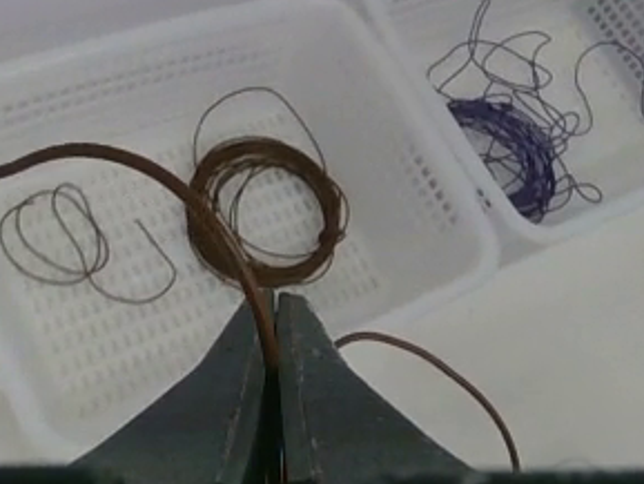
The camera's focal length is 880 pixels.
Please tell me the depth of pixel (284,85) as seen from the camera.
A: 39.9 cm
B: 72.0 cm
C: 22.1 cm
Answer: B
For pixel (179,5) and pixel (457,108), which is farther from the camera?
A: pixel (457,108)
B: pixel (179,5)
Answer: A
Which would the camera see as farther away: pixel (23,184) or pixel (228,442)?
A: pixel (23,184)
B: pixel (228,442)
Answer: A
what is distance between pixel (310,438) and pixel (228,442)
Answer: 0.8 cm
